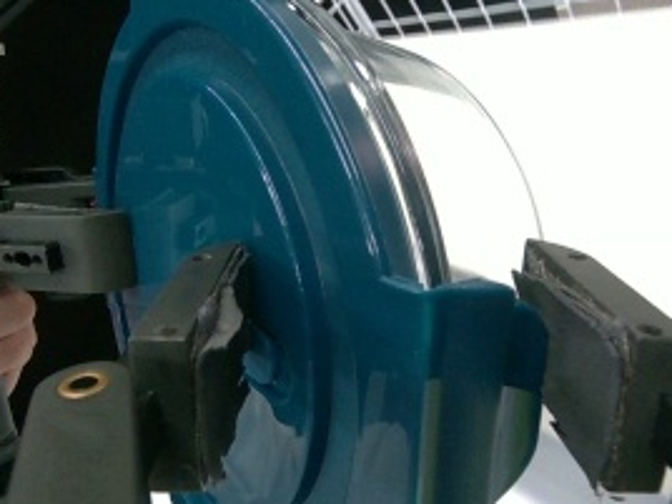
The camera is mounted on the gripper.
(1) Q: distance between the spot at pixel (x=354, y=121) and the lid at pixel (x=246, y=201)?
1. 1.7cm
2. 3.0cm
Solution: 2
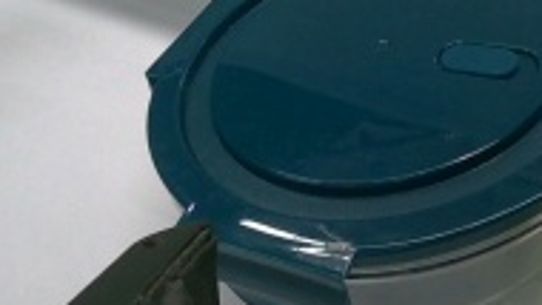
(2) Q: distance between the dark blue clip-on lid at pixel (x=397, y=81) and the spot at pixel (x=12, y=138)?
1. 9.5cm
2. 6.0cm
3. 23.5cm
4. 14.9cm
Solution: 3
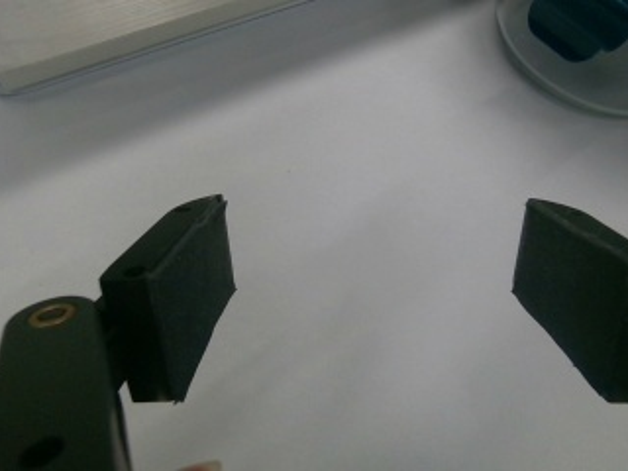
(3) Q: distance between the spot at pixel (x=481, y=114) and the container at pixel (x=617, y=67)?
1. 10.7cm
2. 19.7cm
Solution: 1
